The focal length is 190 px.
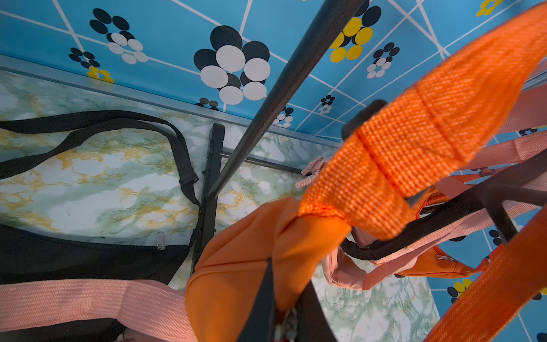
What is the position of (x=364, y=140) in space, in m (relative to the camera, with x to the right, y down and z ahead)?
(0.028, -0.006, 0.064)

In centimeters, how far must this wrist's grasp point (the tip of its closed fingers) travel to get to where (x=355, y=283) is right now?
34.4

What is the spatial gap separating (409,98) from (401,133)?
11 millimetres

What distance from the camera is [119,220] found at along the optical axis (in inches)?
11.53

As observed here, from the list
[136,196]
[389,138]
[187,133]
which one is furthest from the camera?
[187,133]

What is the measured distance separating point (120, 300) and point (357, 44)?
0.53 m

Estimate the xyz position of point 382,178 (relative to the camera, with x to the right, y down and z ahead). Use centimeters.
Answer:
(3.3, 0.5, 6.3)

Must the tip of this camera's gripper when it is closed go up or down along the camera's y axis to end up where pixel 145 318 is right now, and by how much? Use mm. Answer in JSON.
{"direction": "down", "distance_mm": 117}

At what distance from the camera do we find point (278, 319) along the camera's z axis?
6.7 centimetres

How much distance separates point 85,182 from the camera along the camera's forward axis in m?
0.29

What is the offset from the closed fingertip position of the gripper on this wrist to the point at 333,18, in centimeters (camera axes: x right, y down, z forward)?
(2.5, -11.8, 0.2)

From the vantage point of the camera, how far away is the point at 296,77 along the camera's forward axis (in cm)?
12.4

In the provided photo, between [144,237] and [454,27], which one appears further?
[454,27]

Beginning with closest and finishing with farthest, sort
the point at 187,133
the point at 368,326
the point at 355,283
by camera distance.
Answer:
the point at 355,283, the point at 187,133, the point at 368,326

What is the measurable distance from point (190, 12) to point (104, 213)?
31.3 centimetres

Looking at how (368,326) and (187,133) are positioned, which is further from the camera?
(368,326)

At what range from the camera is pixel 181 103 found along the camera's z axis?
1.412 ft

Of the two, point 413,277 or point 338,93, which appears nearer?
point 338,93

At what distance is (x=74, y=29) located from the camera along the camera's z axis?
289 millimetres

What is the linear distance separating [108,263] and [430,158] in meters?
0.38

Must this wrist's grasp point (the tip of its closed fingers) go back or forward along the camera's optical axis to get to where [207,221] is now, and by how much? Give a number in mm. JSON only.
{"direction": "forward", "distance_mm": 242}

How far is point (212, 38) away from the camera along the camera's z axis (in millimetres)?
333

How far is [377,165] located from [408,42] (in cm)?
45.7

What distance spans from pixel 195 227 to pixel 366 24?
46.3 cm

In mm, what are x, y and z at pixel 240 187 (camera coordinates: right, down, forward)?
(-91, 55, 420)

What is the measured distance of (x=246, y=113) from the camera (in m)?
0.51

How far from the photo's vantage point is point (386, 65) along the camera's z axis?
17.15 inches
